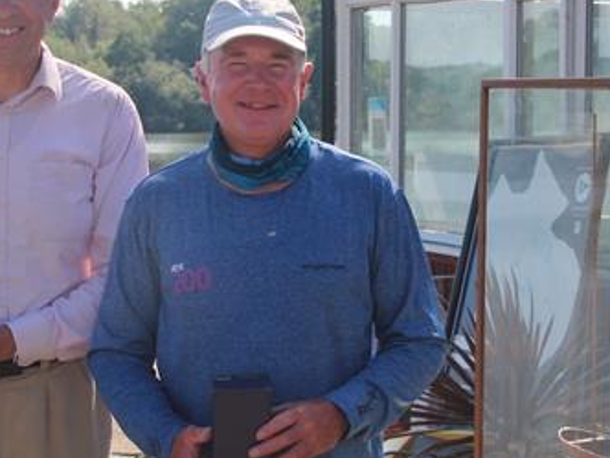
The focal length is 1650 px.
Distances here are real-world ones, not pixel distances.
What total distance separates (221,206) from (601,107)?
82 centimetres

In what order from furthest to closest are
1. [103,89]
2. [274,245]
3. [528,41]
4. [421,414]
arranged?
[528,41], [421,414], [103,89], [274,245]

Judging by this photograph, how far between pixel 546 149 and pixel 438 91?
17.8 feet

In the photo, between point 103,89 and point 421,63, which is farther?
point 421,63

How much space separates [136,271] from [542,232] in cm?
95

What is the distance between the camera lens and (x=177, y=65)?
59.6 m

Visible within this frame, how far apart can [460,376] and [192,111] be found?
47870 mm

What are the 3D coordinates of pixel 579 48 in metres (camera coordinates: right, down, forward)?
(1.25, -0.82, 7.49)

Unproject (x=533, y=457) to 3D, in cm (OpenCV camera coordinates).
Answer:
(48, 48, 344)

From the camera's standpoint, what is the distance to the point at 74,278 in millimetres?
3309

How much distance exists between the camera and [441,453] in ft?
19.4

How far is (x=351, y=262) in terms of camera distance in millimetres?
2815

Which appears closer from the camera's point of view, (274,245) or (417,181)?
(274,245)

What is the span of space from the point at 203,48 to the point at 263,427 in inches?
26.1

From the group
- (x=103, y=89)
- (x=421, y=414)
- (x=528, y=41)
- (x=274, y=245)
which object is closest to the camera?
(x=274, y=245)

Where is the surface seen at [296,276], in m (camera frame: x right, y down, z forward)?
(-0.01, 0.08, 2.79)

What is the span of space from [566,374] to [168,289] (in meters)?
0.95

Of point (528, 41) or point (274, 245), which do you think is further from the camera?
point (528, 41)

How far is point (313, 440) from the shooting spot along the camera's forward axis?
2.68 metres

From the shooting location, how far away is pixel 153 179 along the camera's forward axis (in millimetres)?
2928

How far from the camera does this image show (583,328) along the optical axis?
330 centimetres

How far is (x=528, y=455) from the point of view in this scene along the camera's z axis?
3459mm

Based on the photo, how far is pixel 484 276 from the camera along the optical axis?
3545 mm
